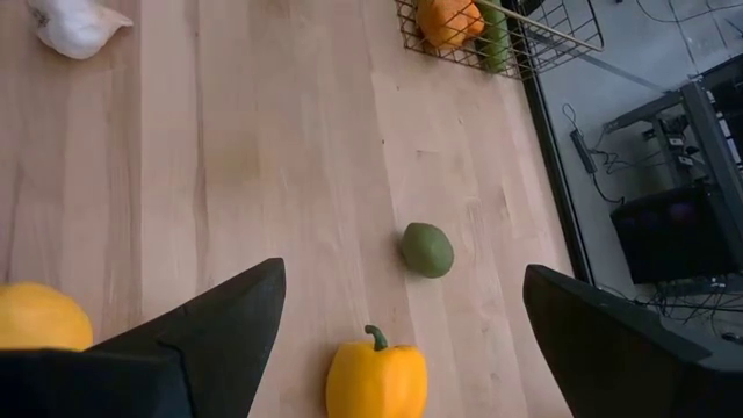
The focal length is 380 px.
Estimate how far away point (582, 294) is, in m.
0.08
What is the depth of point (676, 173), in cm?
239.8
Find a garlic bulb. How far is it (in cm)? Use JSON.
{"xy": [78, 23], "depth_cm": 26.4}
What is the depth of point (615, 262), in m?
2.18
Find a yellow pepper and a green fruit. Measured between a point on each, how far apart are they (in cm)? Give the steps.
Yellow pepper: pixel (377, 381), depth ≈ 27.4 cm
Green fruit: pixel (426, 245), depth ≈ 37.1 cm
Offset in the image plane ≈ 10.3 cm
Depth offset = 37.1 − 27.4 = 9.7 cm
Straight-line distance = √(offset in the image plane² + depth offset²) = √(10.3² + 9.7²) = 14.1 cm
